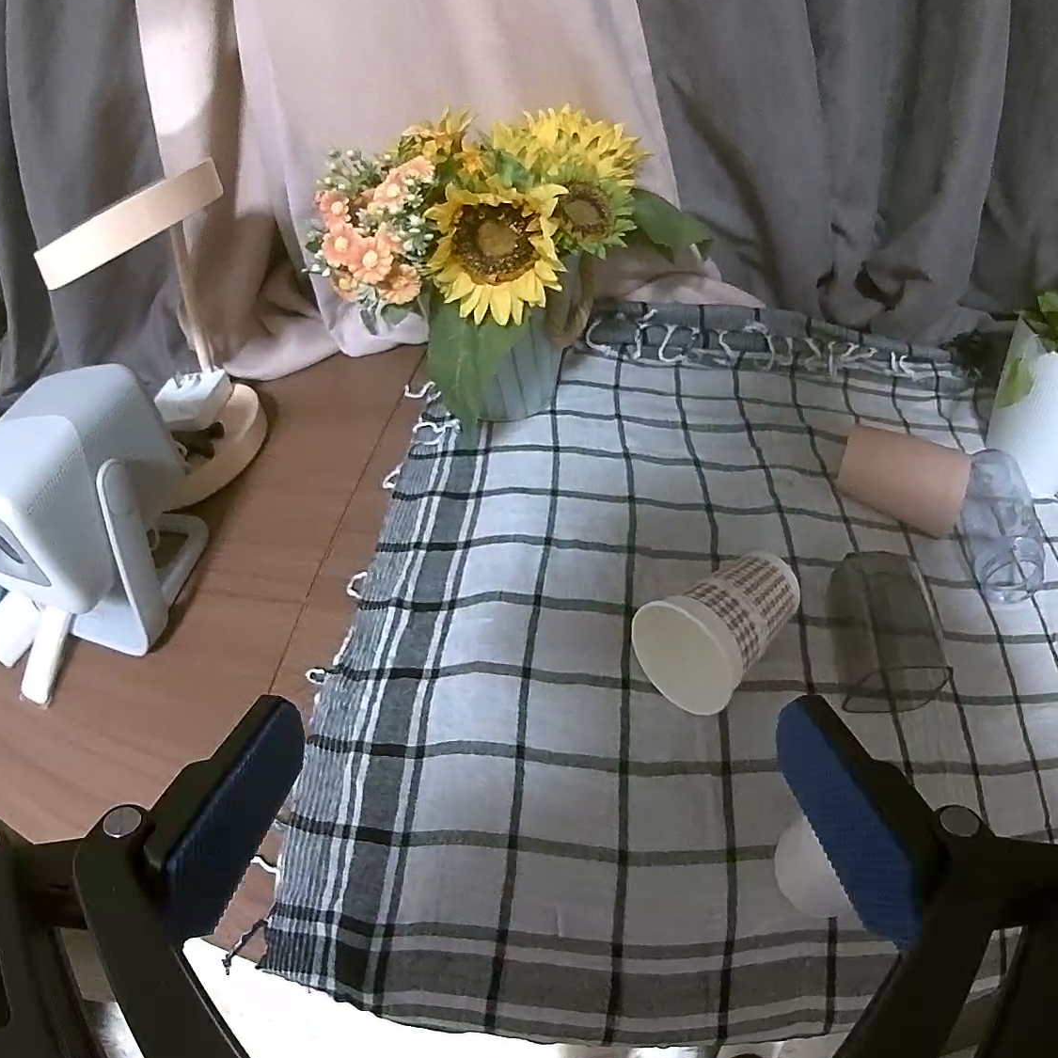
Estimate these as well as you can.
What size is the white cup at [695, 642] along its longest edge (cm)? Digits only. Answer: 10.5
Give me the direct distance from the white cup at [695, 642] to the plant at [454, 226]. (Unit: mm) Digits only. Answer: 288
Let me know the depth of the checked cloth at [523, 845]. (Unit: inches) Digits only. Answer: 11.0
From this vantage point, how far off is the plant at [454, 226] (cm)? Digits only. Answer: 32.5
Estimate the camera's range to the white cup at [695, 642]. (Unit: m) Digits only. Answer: 0.296
